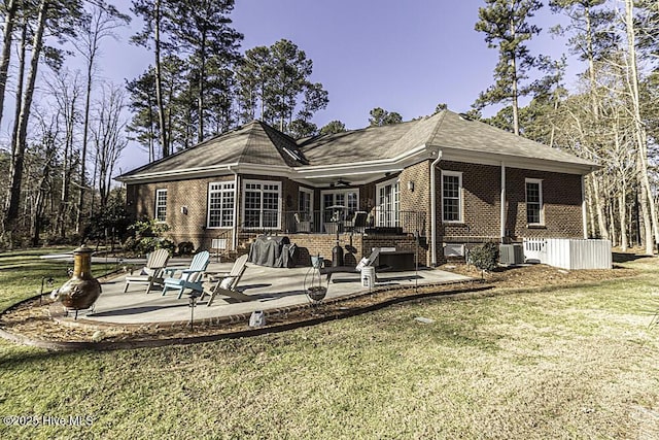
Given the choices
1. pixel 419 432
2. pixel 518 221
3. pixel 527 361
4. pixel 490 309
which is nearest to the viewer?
pixel 419 432

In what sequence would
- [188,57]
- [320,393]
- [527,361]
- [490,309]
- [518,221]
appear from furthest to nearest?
[188,57] → [518,221] → [490,309] → [527,361] → [320,393]

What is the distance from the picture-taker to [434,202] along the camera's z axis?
410 inches

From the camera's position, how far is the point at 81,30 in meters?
17.6

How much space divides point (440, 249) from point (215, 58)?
22.3m

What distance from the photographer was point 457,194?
11.0 m

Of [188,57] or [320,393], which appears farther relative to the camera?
[188,57]

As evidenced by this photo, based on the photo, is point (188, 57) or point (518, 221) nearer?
point (518, 221)

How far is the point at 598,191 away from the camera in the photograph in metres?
21.0

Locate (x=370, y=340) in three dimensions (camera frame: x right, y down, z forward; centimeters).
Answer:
(55, 164, 414)

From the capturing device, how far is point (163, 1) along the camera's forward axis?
19.3 metres

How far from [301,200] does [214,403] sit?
1229 cm

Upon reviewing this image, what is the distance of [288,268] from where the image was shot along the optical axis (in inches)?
402

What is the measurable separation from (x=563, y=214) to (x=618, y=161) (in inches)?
363

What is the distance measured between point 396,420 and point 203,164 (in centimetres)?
1380

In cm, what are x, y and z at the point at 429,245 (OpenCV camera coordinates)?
(348, 89, 1053)

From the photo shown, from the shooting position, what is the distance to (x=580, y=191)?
12.4 meters

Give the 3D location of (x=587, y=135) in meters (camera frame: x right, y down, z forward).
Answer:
(16.08, -5.26, 18.94)

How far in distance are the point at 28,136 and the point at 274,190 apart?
70.5 feet

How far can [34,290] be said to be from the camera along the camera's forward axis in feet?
22.4

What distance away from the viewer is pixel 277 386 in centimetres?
292

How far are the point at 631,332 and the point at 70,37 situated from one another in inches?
981

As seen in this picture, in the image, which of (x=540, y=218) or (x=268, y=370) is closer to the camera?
(x=268, y=370)
